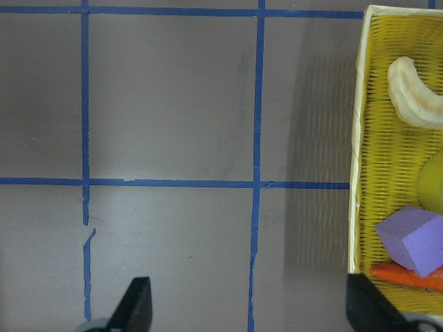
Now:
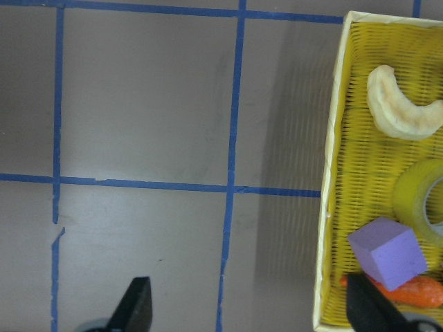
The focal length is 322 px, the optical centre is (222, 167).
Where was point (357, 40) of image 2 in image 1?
[376, 33]
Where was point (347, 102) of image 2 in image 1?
[368, 94]
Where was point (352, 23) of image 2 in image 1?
[372, 16]
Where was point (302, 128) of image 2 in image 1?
[324, 122]
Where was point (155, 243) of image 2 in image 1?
[184, 241]
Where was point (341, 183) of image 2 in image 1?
[366, 174]
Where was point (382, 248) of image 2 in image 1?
[412, 235]
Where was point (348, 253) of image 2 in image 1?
[376, 243]
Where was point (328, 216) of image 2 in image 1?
[357, 205]
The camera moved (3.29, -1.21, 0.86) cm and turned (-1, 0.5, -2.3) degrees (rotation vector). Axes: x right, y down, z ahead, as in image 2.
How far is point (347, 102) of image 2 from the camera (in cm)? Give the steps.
Match in image 1: (368, 94)
Lens distortion: small
Without the rotation = (368, 94) rotated by (1, -0.5, 2.3) degrees = (368, 94)
Disparity in x = 368 - 347 = 21 px
Pixels from centre = 368 - 222 = 146 px
Depth = (focal length × move right - pixels from centre × move ahead) / disparity = (322 × 3.29 - 146 × 0.86) / 21 = (1059.38 - 125.56) / 21 = 933.82 / 21 = 44.5 cm
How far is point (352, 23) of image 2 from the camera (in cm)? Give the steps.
Match in image 1: (372, 16)
Lens distortion: small
Without the rotation = (372, 16) rotated by (1, -0.5, 2.3) degrees = (376, 16)
Disparity in x = 376 - 352 = 24 px
Pixels from centre = 376 - 222 = 154 px
Depth = (focal length × move right - pixels from centre × move ahead) / disparity = (322 × 3.29 - 154 × 0.86) / 24 = (1059.38 - 132.44) / 24 = 926.94 / 24 = 38.6 cm
